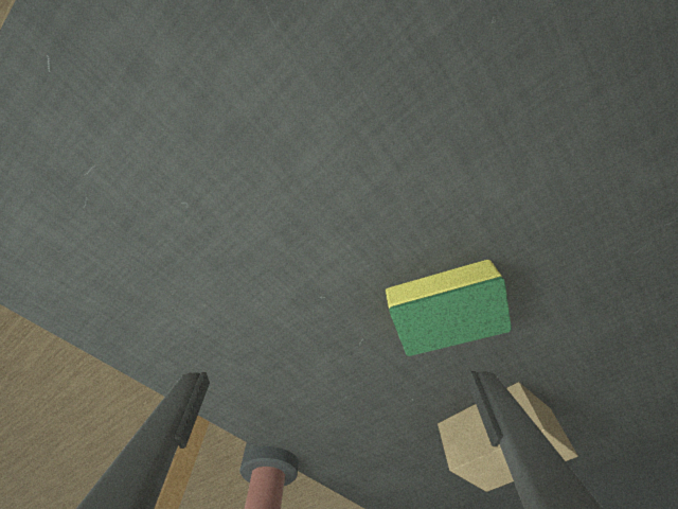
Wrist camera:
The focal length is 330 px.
So how far is pixel (11, 403) from the box @ (478, 451) (centimetres)? Number only.
Answer: 257.9
The box @ (478, 451) vs the sponge @ (449, 308): is the first one nearer the camera? True or false?
Answer: false
Can you tell how far pixel (428, 225) is from the camera (centimetres)? Number only.
Answer: 29.9
Straight-line distance, pixel (492, 218) to the sponge @ (449, 308) (centimetres)? Number only.
Answer: 9.0
Depth check: is pixel (285, 53) in front of pixel (336, 190) from the camera's point of view? True or false?
Answer: true
